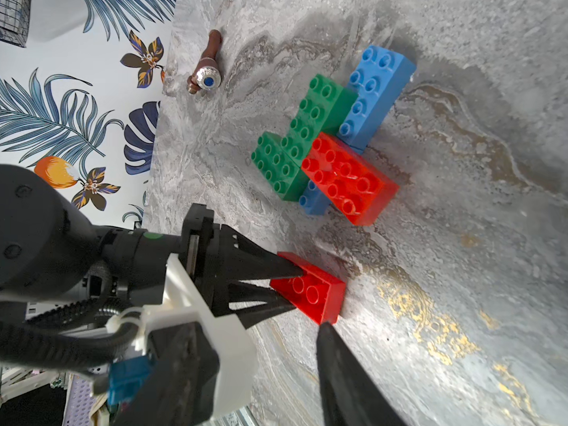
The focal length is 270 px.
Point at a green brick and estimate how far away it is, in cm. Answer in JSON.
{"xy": [287, 179], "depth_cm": 22.7}
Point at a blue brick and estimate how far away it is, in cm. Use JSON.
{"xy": [379, 79], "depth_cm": 18.8}
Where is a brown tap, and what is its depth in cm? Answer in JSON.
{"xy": [205, 79], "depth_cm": 40.8}
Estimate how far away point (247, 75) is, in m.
0.36
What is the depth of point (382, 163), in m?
0.20
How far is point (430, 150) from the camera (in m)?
0.17
